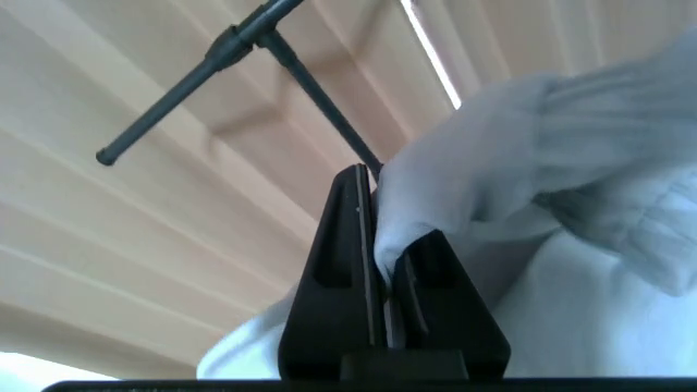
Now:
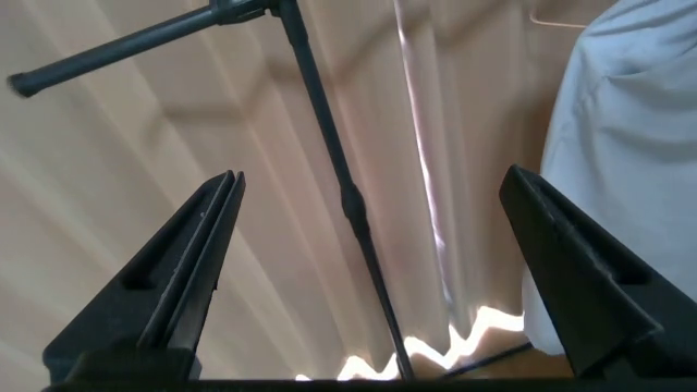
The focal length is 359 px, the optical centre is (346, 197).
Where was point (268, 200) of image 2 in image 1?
[323, 178]
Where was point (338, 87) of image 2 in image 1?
[358, 61]
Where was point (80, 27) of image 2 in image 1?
[133, 84]
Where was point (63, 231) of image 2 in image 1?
[177, 232]
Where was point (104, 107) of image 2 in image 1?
[172, 136]
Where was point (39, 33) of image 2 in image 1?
[111, 95]
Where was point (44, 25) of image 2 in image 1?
[112, 88]
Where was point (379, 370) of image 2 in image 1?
hidden
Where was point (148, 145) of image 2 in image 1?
[213, 157]
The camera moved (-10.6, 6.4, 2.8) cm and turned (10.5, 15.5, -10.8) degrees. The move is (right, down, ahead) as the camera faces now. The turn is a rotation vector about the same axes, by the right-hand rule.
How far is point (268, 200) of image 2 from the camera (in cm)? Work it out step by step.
Match in image 1: (323, 178)
Lens distortion: small
Without the rotation = (323, 178) rotated by (-10.5, -15.5, 10.8) degrees = (219, 231)
Disparity in x = 219 - 268 = -49 px
Pixels from centre = 219 - 346 = -127 px
Depth = (focal length * move right - pixels from centre * move ahead) / disparity = (359 * (-10.6) - (-127) * 2.8) / (-49) = (-3805.4 - (-355.6)) / (-49) = -3449.8 / (-49) = 70.4 cm
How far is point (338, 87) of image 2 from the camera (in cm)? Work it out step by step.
Match in image 1: (358, 61)
Lens distortion: small
Without the rotation = (358, 61) rotated by (-10.5, -15.5, 10.8) degrees = (280, 126)
Disparity in x = 280 - 338 = -58 px
Pixels from centre = 280 - 346 = -66 px
Depth = (focal length * move right - pixels from centre * move ahead) / disparity = (359 * (-10.6) - (-66) * 2.8) / (-58) = (-3805.4 - (-184.8)) / (-58) = -3620.6 / (-58) = 62.4 cm
